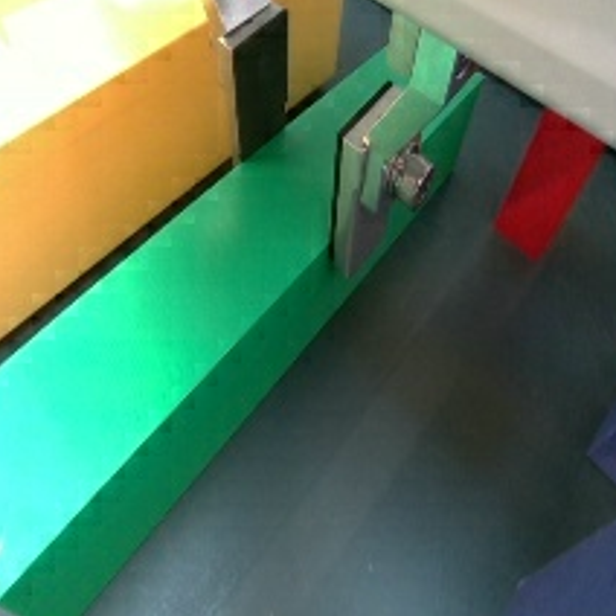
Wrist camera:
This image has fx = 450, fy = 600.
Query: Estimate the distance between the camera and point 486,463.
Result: It's roughly 14.7 centimeters from the lens.
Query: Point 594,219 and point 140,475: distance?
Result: Close to 20.1 centimeters.
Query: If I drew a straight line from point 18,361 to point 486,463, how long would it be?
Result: Just about 13.9 centimeters.
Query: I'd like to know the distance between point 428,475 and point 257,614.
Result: They're about 6.0 centimeters apart.
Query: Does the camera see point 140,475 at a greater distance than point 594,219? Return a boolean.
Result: False
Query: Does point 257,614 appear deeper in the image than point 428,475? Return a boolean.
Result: False
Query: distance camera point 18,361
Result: 11.6 centimeters or so.
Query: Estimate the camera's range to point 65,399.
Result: It's 11.3 centimeters away.
